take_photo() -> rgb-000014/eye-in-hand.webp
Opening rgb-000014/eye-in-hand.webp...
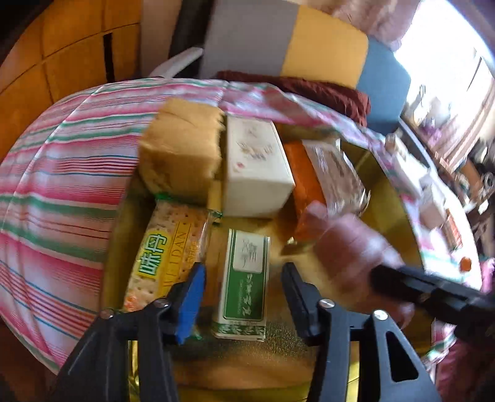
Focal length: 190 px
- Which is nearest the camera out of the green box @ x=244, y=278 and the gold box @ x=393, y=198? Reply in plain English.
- Should be the green box.
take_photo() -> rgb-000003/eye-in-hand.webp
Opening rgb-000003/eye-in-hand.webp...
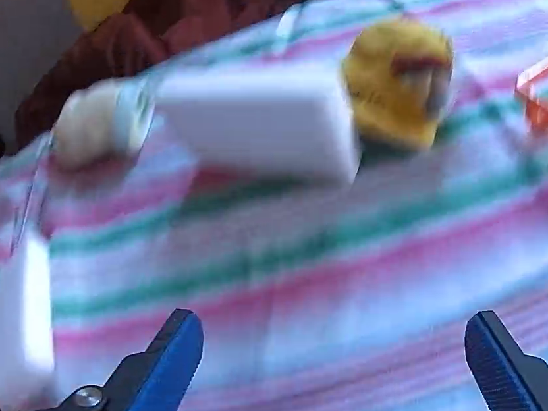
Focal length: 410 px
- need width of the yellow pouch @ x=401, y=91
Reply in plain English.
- roughly 5.1 centimetres
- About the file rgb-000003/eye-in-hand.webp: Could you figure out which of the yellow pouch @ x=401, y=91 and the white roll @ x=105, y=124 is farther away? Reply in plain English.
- That would be the white roll.
